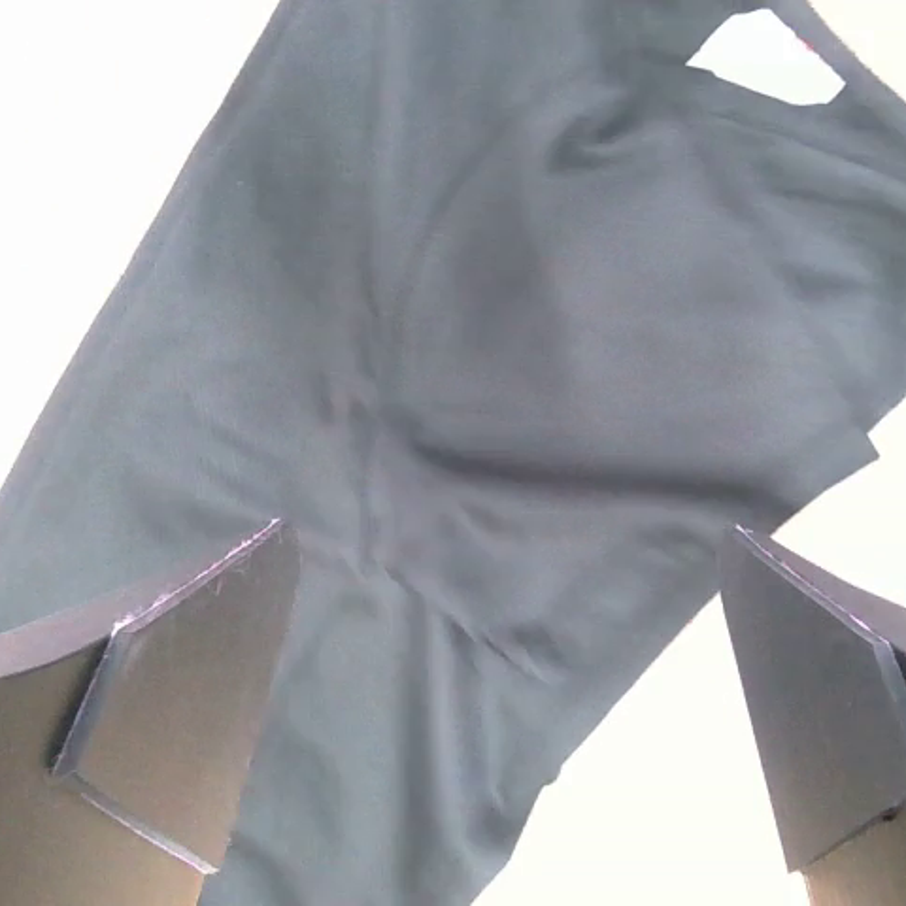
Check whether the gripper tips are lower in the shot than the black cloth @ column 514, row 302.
yes

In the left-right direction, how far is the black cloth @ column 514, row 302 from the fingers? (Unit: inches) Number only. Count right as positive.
0.1

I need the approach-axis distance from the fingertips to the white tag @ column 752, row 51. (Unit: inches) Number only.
5.4

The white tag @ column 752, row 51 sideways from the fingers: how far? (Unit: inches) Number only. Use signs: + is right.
2.7

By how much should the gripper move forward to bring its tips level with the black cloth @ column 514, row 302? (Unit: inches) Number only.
3.7

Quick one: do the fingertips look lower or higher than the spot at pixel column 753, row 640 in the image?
higher

